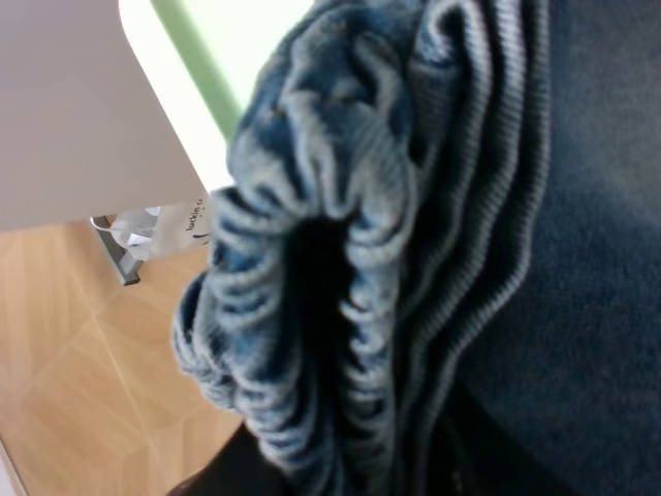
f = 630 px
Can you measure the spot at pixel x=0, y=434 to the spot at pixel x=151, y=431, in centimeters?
Looks like 96.9 cm.
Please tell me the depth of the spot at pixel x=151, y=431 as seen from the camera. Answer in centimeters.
159.1 cm.
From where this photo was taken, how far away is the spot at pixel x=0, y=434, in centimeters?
222.4 cm or so.
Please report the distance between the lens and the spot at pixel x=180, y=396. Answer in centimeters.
It's about 148.3 cm away.
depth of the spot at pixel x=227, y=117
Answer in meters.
0.255 m from the camera.
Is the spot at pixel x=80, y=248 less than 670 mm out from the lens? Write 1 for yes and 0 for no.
0
